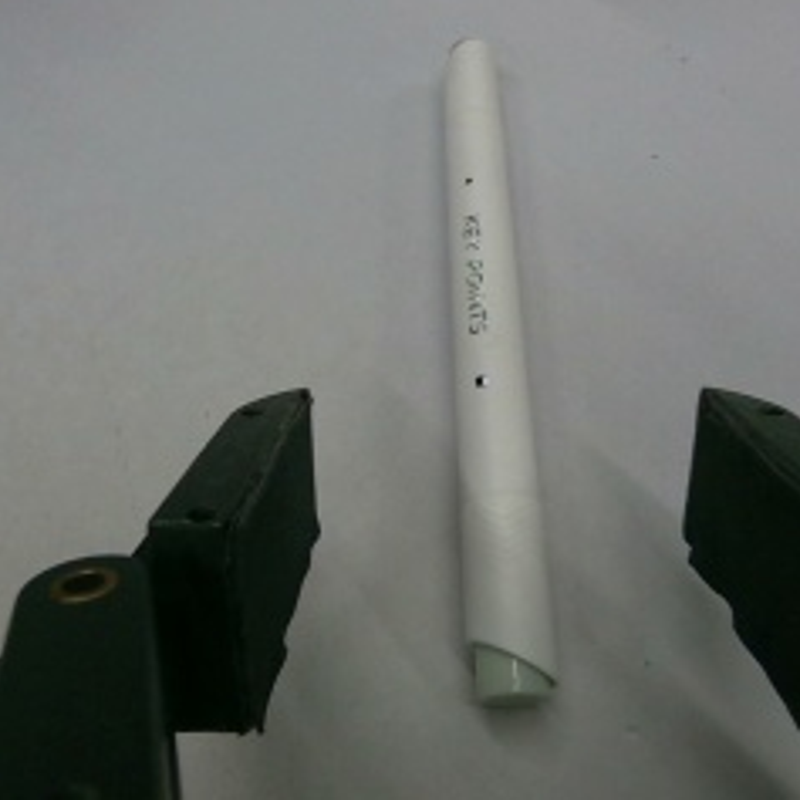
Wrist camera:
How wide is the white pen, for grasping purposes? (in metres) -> ~0.011 metres
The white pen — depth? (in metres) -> ~0.106 metres
